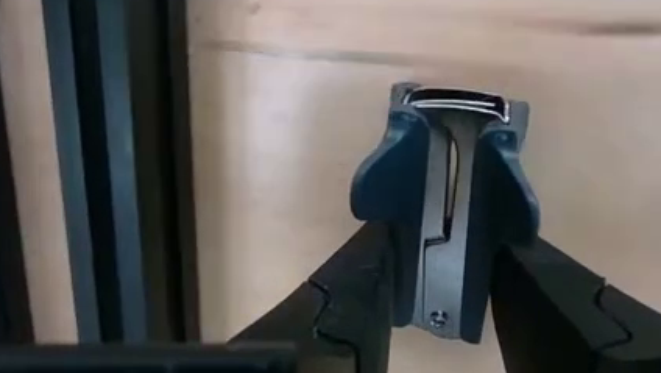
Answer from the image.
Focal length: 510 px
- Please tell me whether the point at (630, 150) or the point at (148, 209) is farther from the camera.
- the point at (148, 209)
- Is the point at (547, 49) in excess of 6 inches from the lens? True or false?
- false
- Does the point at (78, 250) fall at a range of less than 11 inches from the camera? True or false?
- true
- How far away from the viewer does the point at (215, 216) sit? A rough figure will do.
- 5 inches
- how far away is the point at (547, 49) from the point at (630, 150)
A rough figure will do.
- 1 inch
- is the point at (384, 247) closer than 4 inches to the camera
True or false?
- true
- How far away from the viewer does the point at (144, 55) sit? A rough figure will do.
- 4 inches
